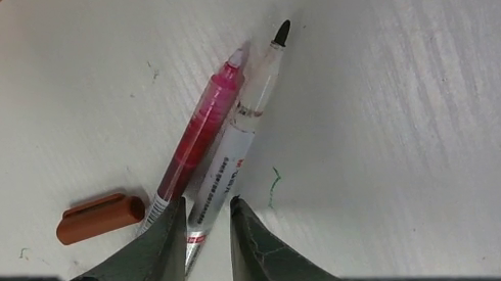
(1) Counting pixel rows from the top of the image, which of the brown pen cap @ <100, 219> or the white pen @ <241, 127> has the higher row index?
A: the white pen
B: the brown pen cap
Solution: B
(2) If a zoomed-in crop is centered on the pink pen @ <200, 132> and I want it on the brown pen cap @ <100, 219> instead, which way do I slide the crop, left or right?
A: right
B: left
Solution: B
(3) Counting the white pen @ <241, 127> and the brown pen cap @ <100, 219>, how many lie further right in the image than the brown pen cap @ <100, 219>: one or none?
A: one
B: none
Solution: A
